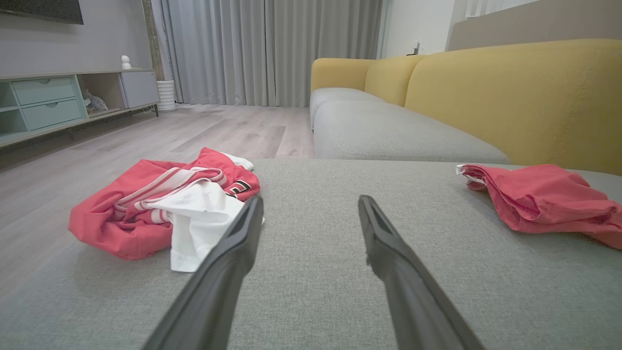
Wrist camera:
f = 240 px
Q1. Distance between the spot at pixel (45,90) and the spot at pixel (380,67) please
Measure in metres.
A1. 2.541 m

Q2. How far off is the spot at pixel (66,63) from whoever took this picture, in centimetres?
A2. 192.1 cm

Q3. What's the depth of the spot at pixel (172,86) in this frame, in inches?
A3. 118.0 in

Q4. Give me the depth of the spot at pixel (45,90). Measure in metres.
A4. 1.472 m

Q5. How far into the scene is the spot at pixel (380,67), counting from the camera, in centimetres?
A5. 226.6 cm

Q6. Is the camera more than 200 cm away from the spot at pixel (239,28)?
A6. yes

